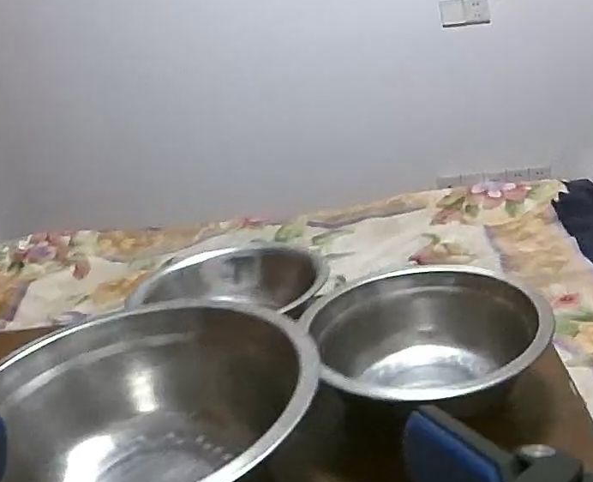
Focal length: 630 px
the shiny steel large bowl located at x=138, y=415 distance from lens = 0.32 meters
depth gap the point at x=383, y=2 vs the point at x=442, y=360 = 1.66 meters
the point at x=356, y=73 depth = 2.09 meters
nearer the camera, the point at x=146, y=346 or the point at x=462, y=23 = the point at x=146, y=346
